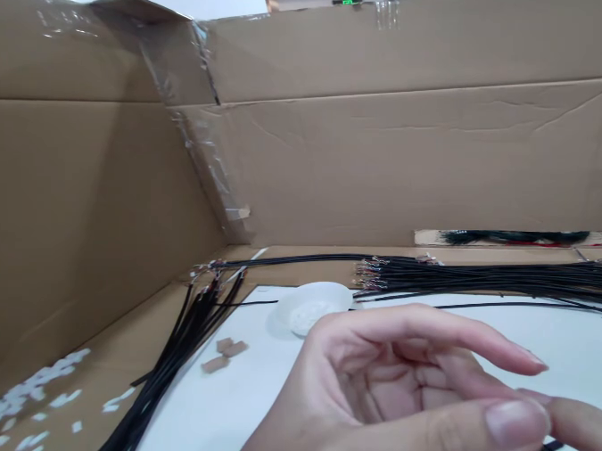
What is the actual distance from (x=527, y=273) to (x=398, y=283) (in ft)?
0.80

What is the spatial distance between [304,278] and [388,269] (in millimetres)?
170

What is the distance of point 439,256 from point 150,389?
1.679ft

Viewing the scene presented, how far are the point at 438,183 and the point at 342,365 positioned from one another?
532 millimetres

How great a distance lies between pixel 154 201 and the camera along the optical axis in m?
0.66

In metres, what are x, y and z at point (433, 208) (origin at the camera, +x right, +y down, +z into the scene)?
(0.287, -0.045, 0.583)

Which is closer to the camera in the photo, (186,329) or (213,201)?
(186,329)

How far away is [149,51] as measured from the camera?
60.7 cm

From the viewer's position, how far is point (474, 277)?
48.6 centimetres

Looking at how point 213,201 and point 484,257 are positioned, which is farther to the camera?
point 213,201

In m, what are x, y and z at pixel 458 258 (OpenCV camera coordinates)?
(0.334, 0.101, 0.569)

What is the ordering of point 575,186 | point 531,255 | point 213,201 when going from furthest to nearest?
point 213,201 → point 531,255 → point 575,186

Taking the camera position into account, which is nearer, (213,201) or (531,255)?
(531,255)

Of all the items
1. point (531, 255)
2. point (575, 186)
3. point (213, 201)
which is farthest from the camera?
point (213, 201)

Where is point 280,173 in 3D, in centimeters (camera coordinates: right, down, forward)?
(-4.2, -15.3, 66.1)

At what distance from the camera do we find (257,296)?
610 millimetres

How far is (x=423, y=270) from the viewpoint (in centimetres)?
53.2

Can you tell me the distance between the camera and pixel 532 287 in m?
0.43

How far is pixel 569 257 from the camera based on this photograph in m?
0.48

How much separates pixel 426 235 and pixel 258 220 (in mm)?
420

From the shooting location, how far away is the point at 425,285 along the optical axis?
1.679ft

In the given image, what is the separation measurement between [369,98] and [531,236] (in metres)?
0.56

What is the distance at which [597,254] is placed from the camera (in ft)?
1.54
